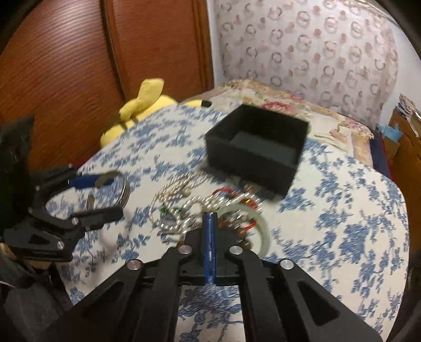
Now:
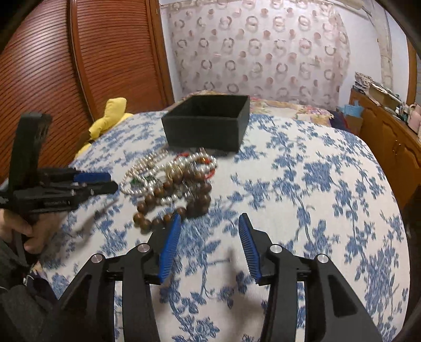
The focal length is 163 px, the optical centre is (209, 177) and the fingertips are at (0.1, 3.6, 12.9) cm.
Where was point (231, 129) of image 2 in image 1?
[285, 171]
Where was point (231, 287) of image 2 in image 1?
out of view
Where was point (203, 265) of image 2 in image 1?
[225, 322]
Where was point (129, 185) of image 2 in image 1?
[159, 213]
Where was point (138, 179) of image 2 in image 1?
[169, 208]
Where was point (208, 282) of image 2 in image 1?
[225, 337]
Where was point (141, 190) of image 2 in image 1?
[171, 226]
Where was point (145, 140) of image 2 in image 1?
[181, 149]
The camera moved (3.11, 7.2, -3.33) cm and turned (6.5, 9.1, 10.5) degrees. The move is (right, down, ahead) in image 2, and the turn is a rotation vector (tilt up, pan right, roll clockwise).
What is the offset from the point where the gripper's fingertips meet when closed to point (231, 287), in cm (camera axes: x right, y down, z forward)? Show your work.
In image 1: out of view, so can't triangulate
Estimated depth: about 11.3 cm
Right of the camera: about 1.8 cm
Down from the camera: about 9.2 cm
Offset = (right, down, depth) - fingertips = (1.8, 9.2, 11.3) - (0.1, 3.6, 12.9) = (1.7, 5.6, -1.6) cm
Would closing now pinch that exact spot? no
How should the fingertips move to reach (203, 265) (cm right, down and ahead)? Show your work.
In image 1: (225, 322)
Lens distortion: too large to triangulate
Estimated depth: about 13.0 cm
Right of the camera: about -0.5 cm
Down from the camera: about 7.9 cm
Offset = (right, down, depth) - fingertips = (-0.5, 7.9, 13.0) - (0.1, 3.6, 12.9) = (-0.6, 4.3, 0.1) cm
Would closing now pinch that exact spot? no
